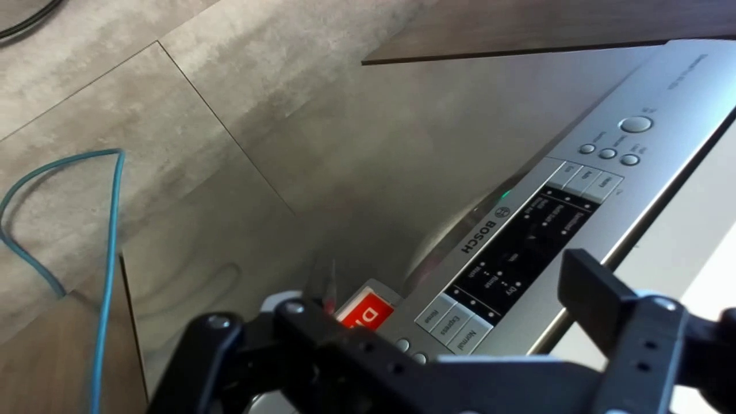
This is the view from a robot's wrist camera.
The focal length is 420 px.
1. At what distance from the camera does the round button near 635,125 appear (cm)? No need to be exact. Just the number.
35
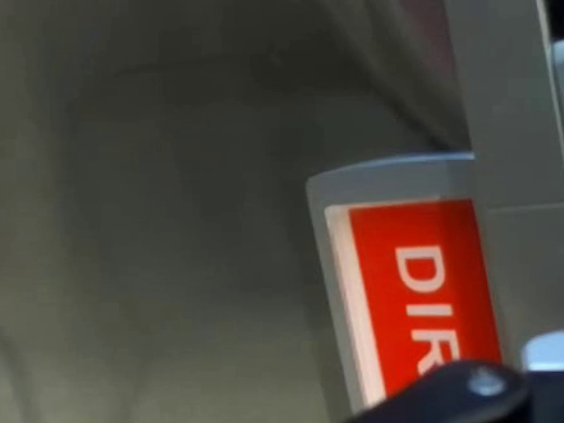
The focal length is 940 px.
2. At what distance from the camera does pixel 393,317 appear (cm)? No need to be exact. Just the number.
23
